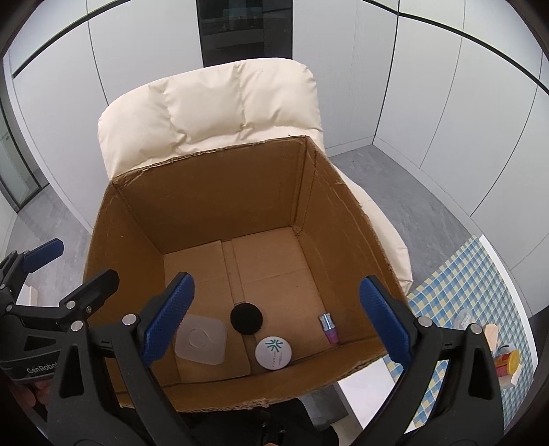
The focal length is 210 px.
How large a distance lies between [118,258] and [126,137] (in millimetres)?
260

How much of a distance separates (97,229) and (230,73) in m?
0.396

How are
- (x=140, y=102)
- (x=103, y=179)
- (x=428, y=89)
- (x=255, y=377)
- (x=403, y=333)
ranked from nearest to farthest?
(x=403, y=333)
(x=255, y=377)
(x=140, y=102)
(x=103, y=179)
(x=428, y=89)

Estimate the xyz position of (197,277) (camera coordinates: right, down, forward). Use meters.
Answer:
(-0.145, 0.114, 0.366)

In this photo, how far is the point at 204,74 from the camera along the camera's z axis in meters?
0.366

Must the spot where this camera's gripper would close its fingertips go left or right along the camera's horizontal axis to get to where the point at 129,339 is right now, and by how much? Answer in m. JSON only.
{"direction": "left", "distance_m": 0.053}

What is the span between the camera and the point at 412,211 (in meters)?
1.006

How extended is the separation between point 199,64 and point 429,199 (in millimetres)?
1392

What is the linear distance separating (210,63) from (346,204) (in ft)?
2.347

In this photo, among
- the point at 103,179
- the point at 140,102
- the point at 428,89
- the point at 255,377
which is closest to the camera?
the point at 255,377

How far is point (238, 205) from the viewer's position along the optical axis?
13.75 inches

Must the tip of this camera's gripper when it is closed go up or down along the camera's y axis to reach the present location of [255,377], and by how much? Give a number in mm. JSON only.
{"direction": "down", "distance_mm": 191}

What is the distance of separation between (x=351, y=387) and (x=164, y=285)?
37.0cm

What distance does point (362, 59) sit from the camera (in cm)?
83.5

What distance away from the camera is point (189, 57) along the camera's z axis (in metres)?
0.532

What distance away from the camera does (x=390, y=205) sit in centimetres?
103.9

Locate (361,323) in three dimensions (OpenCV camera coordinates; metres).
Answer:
(0.109, 0.136, 0.226)

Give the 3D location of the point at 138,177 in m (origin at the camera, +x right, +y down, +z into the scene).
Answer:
(-0.189, -0.053, 0.243)

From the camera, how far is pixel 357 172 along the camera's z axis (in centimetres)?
120.9

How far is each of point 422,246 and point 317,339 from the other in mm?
882

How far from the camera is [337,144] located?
125.7 cm

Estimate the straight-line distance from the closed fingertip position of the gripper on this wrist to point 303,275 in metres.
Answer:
0.265

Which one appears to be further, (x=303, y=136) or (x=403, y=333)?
(x=303, y=136)

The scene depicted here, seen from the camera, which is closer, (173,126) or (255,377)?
(255,377)

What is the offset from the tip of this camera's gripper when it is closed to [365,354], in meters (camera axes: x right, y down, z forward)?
(0.076, 0.082, 0.011)

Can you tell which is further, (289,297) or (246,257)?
(246,257)

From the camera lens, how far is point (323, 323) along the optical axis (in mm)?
311
